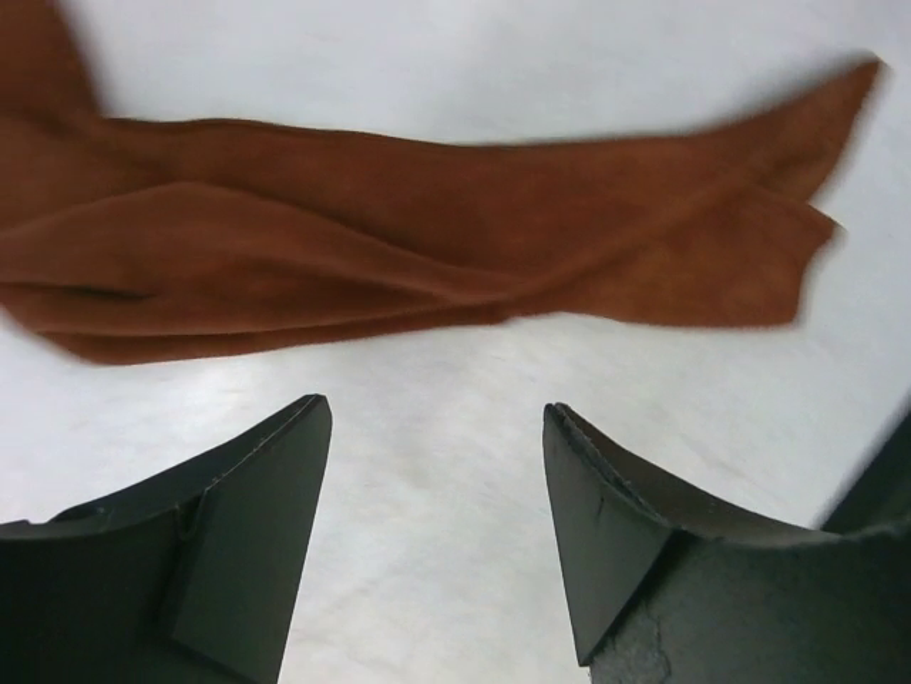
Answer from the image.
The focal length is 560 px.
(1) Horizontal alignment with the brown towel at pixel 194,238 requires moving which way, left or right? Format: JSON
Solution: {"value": "left"}
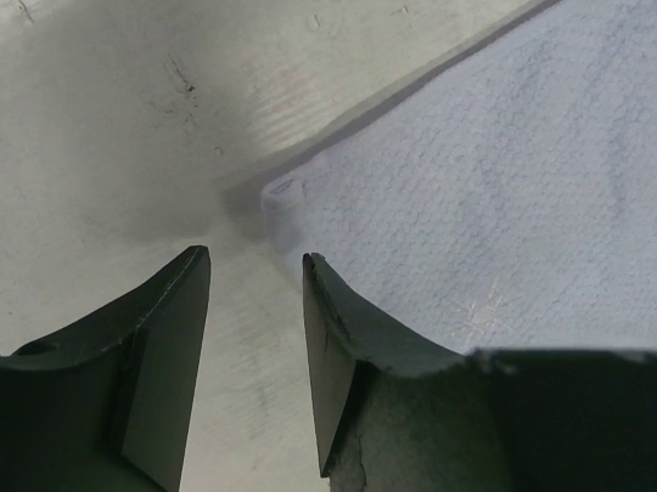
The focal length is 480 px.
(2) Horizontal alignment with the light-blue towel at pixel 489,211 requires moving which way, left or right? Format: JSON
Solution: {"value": "right"}
